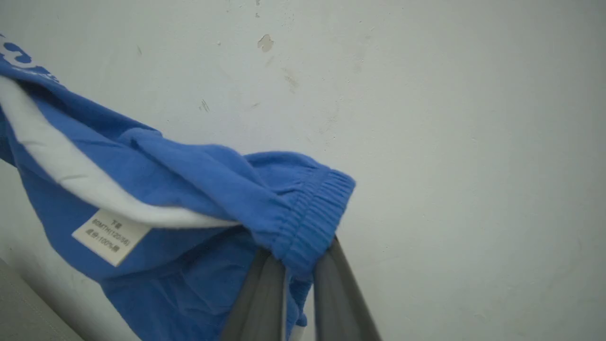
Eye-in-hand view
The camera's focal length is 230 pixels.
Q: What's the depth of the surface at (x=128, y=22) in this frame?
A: The surface at (x=128, y=22) sits about 28.1 cm away.
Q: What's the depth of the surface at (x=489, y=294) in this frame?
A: The surface at (x=489, y=294) sits about 20.3 cm away.
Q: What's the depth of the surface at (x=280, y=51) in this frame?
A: The surface at (x=280, y=51) sits about 23.6 cm away.
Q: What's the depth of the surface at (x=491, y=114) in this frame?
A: The surface at (x=491, y=114) sits about 19.8 cm away.
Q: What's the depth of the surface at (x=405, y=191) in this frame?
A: The surface at (x=405, y=191) sits about 21.2 cm away.
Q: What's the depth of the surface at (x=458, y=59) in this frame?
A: The surface at (x=458, y=59) sits about 24.0 cm away.
